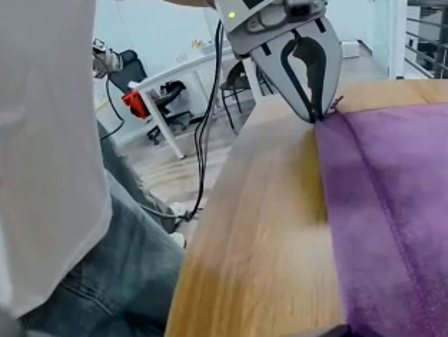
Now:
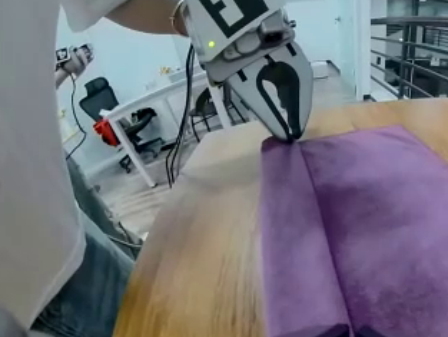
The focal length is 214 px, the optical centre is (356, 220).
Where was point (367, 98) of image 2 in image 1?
[400, 79]
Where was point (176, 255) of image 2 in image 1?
[253, 213]
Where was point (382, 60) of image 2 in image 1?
[415, 42]
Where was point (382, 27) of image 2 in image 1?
[416, 9]
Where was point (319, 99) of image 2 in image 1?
[349, 79]
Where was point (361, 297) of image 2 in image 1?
out of view
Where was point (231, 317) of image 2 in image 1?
[336, 279]
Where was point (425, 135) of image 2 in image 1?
out of view
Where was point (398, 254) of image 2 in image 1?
out of view
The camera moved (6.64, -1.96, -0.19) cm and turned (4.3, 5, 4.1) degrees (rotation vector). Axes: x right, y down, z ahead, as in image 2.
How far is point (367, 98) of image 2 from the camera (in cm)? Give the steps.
In image 1: (400, 79)
Lens distortion: too large to triangulate
Depth by eye ≈ 257.7 cm
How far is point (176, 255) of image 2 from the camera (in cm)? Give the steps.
In image 1: (253, 213)
Lens distortion: too large to triangulate
Depth by eye ≈ 16.6 cm
